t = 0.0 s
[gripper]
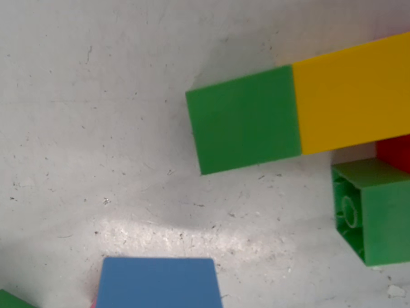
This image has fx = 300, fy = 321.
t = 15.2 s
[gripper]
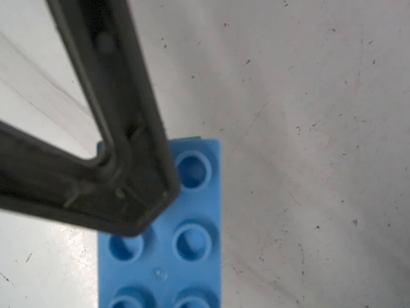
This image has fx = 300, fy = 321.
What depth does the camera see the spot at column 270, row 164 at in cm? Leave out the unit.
18.2

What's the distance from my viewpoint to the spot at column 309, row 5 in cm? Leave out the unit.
19.3

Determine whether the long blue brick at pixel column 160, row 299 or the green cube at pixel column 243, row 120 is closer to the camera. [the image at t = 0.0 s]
long blue brick

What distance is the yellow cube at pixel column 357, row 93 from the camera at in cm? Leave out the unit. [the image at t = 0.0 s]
11.8

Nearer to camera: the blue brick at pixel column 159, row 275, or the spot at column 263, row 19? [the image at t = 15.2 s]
blue brick at pixel column 159, row 275

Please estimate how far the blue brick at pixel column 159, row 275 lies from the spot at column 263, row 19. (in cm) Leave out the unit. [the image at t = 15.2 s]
15.9

